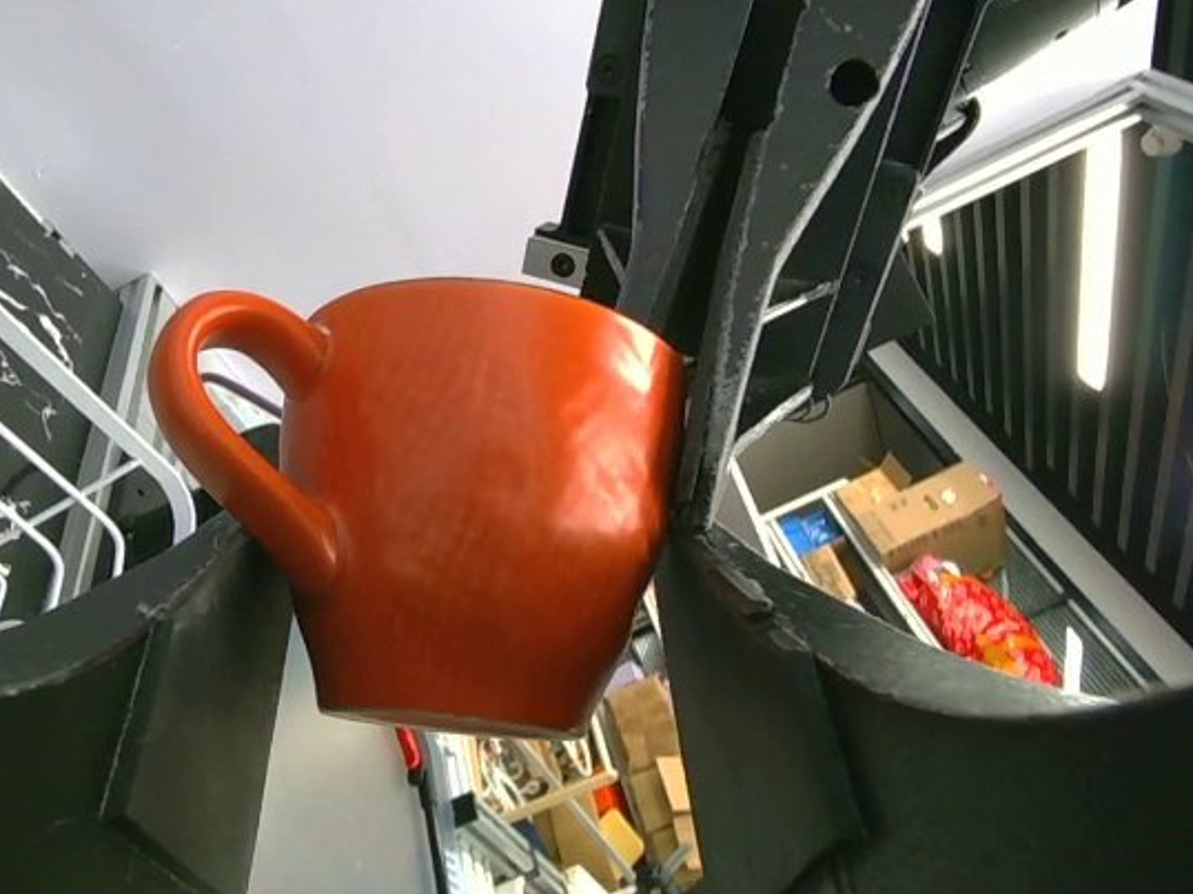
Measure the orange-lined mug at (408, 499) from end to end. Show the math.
True span ≈ 6.2 cm
Edge pixels: (201, 481), (665, 523)
Span in pixels = √((665 − 201)² + (523 − 481)²) = 466 px
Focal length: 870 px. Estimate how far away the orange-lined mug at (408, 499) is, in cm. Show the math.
Depth = focal length × true span ÷ span in pixels = 870 × 6.2 ÷ 466 = 11.6 cm
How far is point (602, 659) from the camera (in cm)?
11.5
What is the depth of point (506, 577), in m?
0.107
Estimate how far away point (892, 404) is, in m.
4.343
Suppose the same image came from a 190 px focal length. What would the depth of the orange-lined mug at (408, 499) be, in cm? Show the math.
Depth = focal length × true span ÷ span in pixels = 190 × 6.2 ÷ 466 = 2.5 cm
